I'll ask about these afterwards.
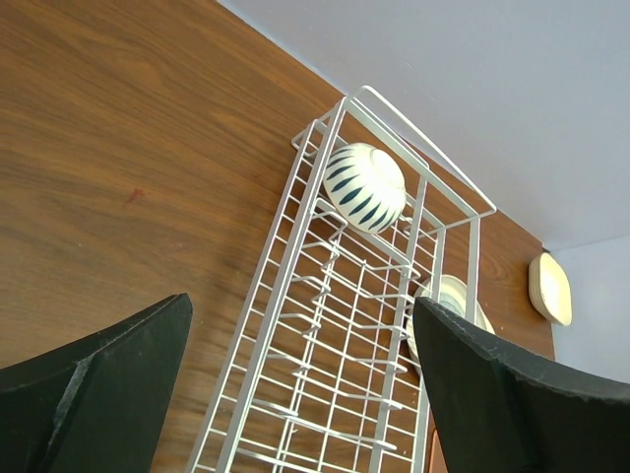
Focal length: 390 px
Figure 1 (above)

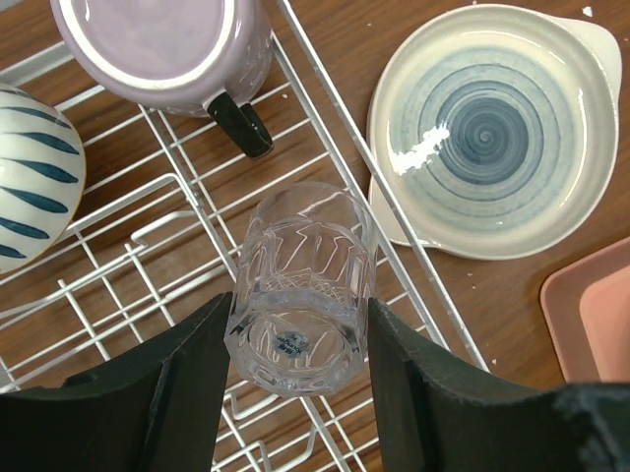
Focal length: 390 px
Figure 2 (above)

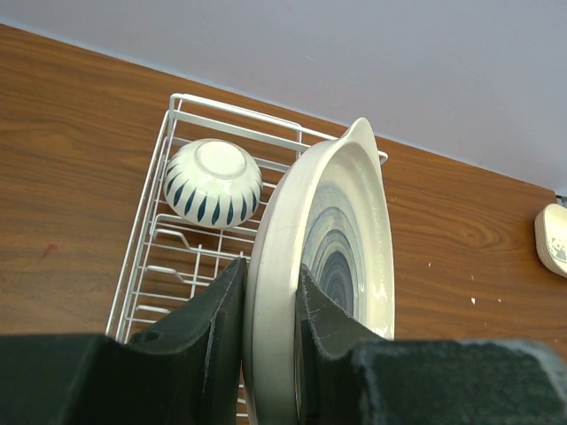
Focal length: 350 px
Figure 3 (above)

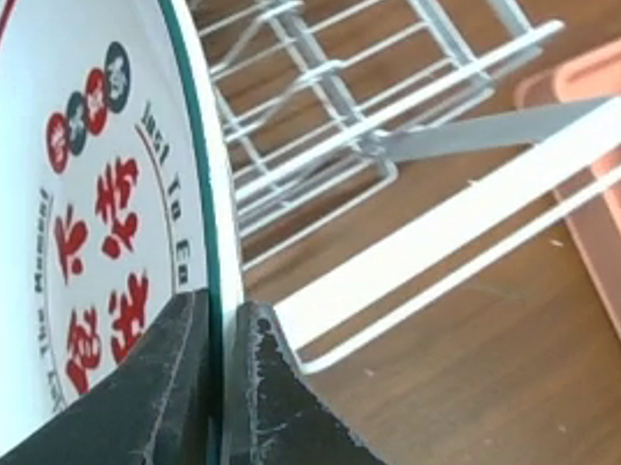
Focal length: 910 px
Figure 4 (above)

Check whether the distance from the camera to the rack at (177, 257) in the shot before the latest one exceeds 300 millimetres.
yes
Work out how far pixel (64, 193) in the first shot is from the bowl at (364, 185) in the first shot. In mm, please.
The bowl at (364, 185) in the first shot lies at a distance from pixel (64, 193) in the first shot of about 278 millimetres.
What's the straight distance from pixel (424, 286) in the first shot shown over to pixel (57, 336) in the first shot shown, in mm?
The 3D distance between pixel (424, 286) in the first shot shown and pixel (57, 336) in the first shot shown comes to 463 millimetres.
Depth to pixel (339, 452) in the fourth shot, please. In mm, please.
The distance between the lens and pixel (339, 452) in the fourth shot is 84 millimetres.
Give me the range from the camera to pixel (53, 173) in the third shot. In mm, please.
Pixel (53, 173) in the third shot is at a depth of 411 millimetres.
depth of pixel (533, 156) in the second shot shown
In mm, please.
Measured from the camera, pixel (533, 156) in the second shot shown is 294 millimetres away.
